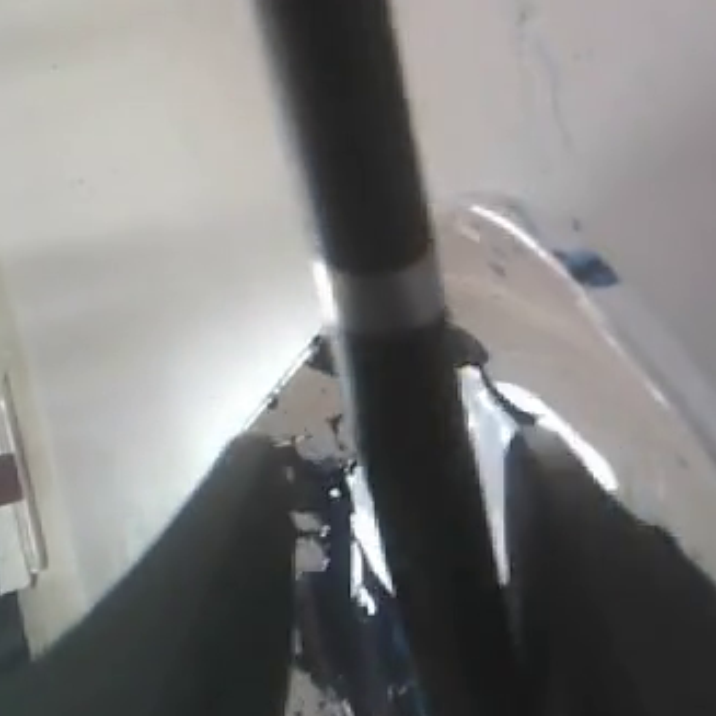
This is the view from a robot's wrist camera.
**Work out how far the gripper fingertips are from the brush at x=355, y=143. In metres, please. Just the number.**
0.056

